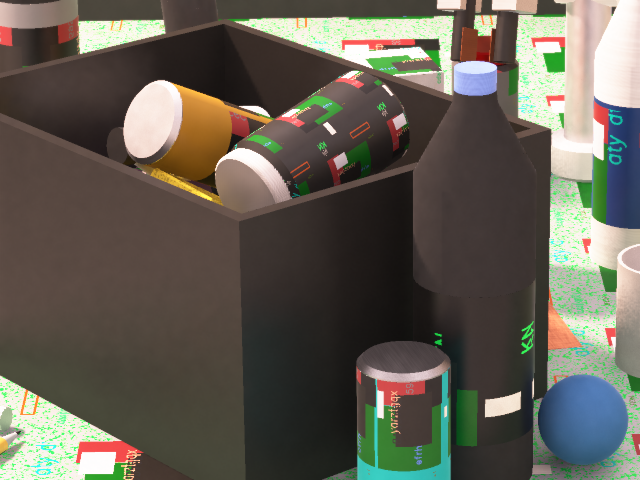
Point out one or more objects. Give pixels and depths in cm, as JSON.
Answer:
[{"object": "can", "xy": [185, 130], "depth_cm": 211.3}, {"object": "bottle", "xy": [479, 276], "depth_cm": 197.4}]

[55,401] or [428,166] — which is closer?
[428,166]

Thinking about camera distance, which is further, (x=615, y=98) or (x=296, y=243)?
(x=615, y=98)

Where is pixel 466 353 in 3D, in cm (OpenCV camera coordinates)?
(10.4, 8.1, 199.5)

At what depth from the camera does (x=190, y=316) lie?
6.621 feet

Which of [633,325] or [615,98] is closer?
[633,325]

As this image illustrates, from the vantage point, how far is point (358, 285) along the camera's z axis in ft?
6.67

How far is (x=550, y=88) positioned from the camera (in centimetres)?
293.6

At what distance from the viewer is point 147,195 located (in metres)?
2.02

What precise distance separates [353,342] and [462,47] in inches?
10.96

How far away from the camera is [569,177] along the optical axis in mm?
2661

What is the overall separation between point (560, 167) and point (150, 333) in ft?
2.33

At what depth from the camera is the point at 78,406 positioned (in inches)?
85.37

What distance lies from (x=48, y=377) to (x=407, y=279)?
314 millimetres

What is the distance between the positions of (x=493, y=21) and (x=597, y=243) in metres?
0.76

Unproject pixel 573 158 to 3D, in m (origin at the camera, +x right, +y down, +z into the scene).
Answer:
(0.239, -0.077, 2.652)

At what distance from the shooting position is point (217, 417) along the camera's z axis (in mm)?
2022

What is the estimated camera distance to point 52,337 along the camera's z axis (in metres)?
2.17
